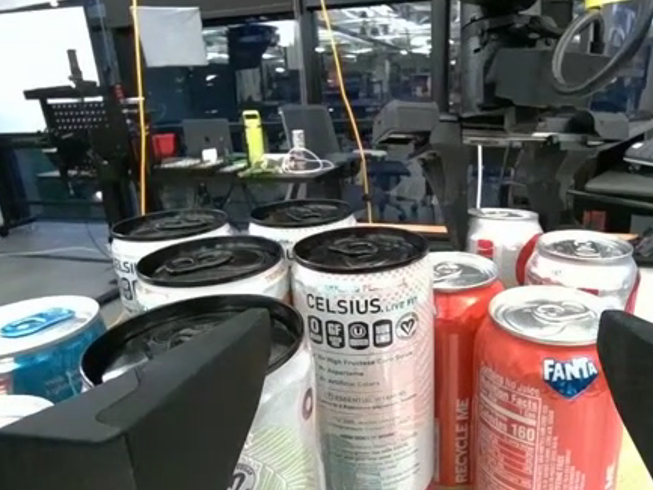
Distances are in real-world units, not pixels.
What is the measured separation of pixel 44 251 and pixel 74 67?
6.780ft

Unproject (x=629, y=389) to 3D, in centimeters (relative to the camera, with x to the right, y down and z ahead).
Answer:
(5.9, 2.8, 8.8)

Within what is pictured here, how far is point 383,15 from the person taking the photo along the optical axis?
3.306 m

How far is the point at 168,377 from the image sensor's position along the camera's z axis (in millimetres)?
76

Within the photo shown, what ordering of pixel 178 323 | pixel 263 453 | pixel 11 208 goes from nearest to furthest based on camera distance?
1. pixel 263 453
2. pixel 178 323
3. pixel 11 208

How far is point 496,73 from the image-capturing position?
12.36 inches

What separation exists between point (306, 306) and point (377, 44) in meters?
3.499

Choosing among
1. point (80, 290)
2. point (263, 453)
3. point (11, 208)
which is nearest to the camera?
point (263, 453)

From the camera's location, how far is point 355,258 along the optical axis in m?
0.188

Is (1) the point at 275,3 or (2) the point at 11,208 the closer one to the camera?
(1) the point at 275,3

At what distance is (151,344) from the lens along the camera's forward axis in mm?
134

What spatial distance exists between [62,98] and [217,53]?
4.939 feet

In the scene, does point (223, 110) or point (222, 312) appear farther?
point (223, 110)

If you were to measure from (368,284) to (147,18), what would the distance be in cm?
358.4

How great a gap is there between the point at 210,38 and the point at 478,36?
3.676m

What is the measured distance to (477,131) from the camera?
1.048 feet

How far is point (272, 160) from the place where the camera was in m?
2.364

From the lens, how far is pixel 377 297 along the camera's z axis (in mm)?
174

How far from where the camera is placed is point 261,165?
2286 mm

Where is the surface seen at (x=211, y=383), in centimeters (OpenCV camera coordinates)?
(-1.8, 2.3, 8.3)

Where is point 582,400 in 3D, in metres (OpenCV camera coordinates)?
(0.097, 0.059, 0.175)

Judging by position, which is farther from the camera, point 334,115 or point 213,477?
point 334,115

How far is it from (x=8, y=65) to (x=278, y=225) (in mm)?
4767
